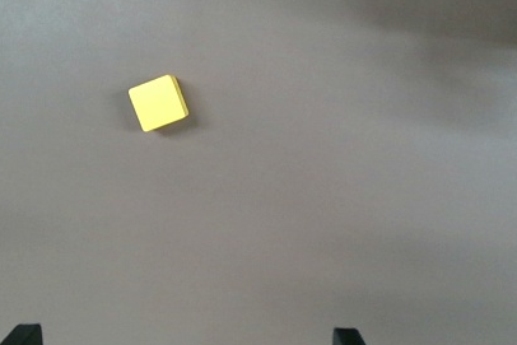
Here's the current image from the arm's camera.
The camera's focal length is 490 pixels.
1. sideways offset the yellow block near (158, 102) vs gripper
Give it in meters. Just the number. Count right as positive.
-0.057
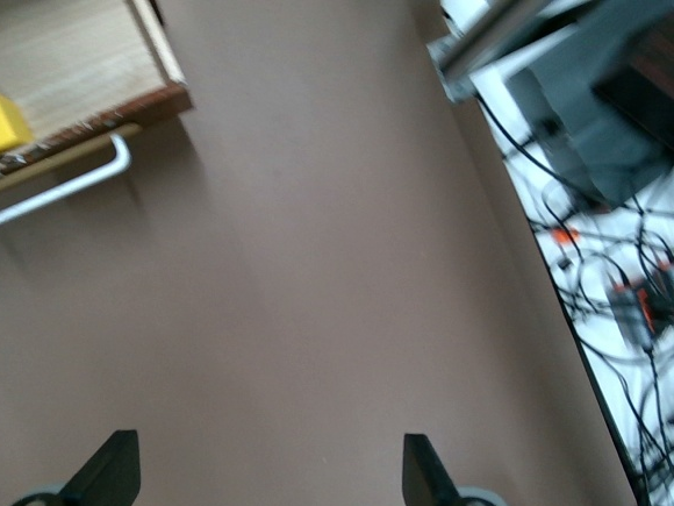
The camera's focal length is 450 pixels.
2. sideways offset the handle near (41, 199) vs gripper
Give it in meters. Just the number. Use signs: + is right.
-0.242
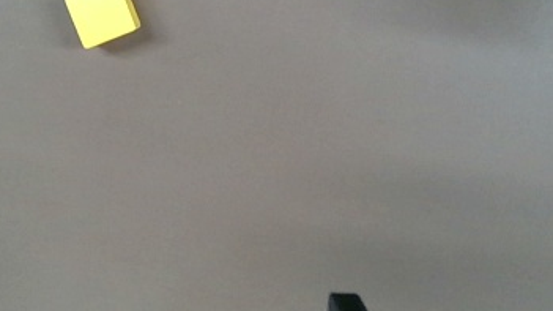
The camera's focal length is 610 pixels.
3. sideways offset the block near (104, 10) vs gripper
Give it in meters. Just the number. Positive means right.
-0.063
